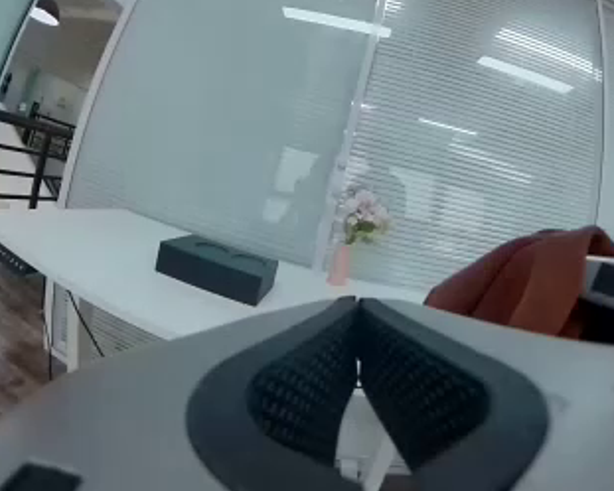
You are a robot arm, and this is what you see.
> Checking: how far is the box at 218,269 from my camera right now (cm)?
Approx. 65.9 centimetres
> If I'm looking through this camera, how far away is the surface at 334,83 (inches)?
Approx. 38.9 inches
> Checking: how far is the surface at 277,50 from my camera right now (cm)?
Approx. 98.9 centimetres
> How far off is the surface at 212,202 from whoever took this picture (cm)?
Approx. 112.9 centimetres
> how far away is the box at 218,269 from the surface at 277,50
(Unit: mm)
Approx. 862 millimetres
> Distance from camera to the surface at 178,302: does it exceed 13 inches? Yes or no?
Yes
